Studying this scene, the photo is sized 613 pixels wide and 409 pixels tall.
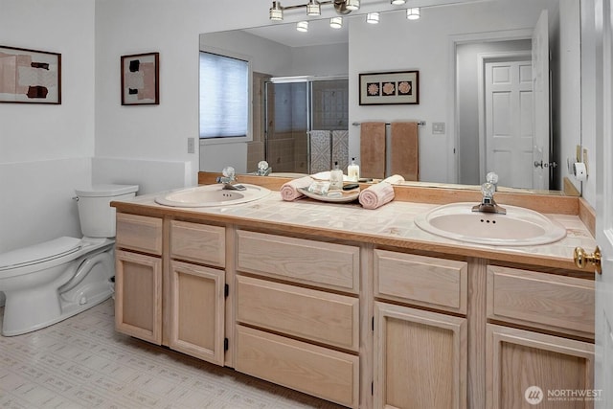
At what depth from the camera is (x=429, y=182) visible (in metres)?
2.21

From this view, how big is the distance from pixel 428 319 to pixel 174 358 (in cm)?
139

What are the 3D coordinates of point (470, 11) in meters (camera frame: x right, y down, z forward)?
(0.76, -0.89, 2.05)

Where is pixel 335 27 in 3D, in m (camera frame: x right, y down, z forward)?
(0.16, -0.94, 2.37)

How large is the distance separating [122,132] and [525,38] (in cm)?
264

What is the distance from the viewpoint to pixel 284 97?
257cm

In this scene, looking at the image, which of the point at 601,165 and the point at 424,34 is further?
the point at 424,34

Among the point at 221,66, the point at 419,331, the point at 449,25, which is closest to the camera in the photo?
the point at 419,331

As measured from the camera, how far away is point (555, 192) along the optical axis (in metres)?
1.95

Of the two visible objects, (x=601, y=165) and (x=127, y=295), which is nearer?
(x=601, y=165)

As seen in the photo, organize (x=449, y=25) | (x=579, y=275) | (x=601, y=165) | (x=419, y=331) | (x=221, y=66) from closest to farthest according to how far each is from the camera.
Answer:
(x=601, y=165), (x=579, y=275), (x=419, y=331), (x=449, y=25), (x=221, y=66)

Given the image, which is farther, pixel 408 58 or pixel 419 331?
pixel 408 58

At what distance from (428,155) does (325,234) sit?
0.82 m

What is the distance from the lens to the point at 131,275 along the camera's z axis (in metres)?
2.31

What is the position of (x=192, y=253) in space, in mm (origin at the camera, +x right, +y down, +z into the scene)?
(-528, 227, 2072)

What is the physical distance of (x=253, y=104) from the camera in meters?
2.69

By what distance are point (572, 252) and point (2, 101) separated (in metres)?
3.22

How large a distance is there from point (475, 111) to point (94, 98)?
8.94 ft

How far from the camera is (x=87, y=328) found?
2.64m

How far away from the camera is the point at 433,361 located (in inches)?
61.6

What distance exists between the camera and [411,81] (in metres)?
2.18

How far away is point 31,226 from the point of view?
305 centimetres

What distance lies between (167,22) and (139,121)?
0.69 metres
